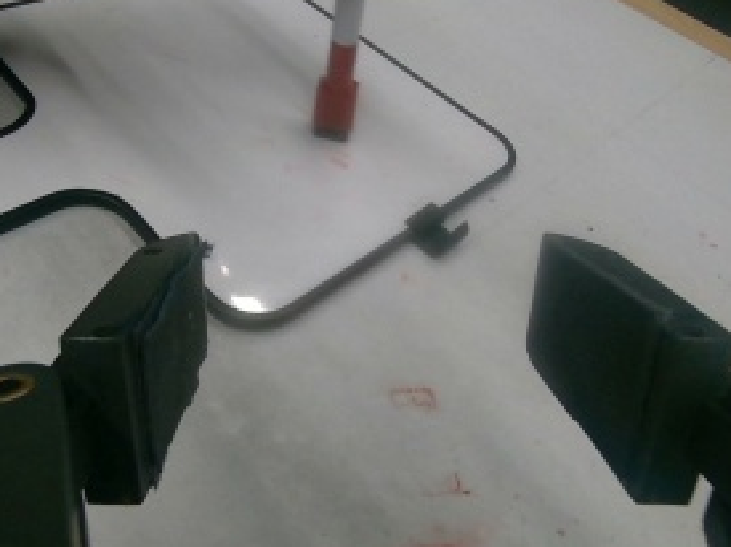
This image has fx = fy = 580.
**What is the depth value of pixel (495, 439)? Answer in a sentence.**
That's 17.4 centimetres.

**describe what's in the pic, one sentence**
Two dark gripper fingers are open over a whitish surface, with a dark-edged, rounded-corner white panel and a red and white marker-like object beyond them.

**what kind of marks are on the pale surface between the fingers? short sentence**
There are faint red scribbles and smudges on it.

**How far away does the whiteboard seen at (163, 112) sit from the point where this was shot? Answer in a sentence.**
That's 22.4 centimetres.

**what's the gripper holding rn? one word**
Nothing

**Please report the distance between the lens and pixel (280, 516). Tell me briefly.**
About 14.6 centimetres from the camera.

